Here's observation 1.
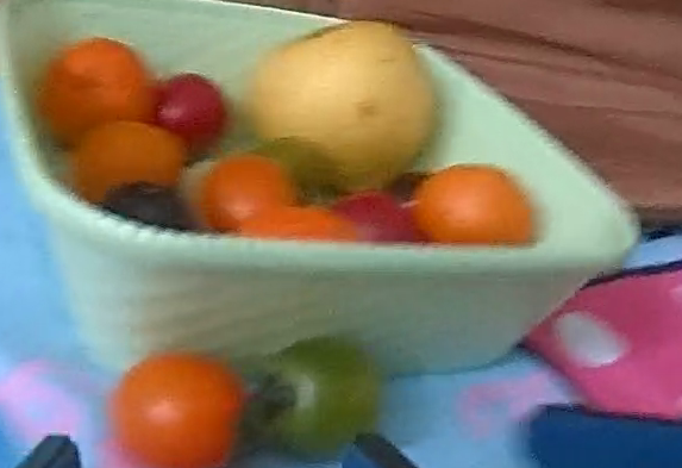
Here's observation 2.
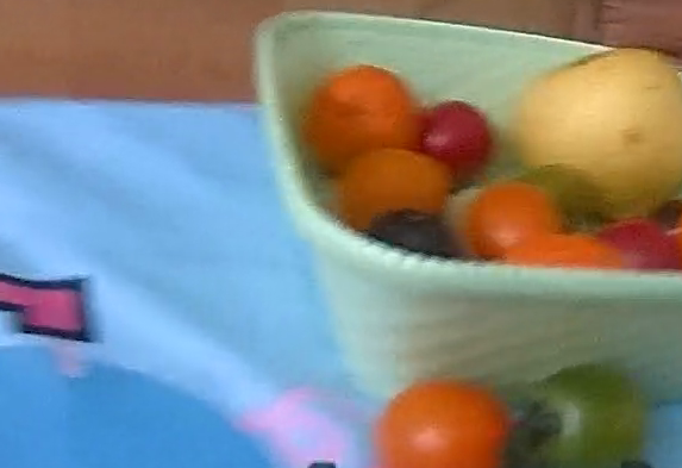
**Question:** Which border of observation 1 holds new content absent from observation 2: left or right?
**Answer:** Right.

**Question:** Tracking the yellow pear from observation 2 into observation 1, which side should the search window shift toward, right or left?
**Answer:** Left.

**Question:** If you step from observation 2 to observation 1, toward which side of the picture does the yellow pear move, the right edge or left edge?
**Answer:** Left edge.

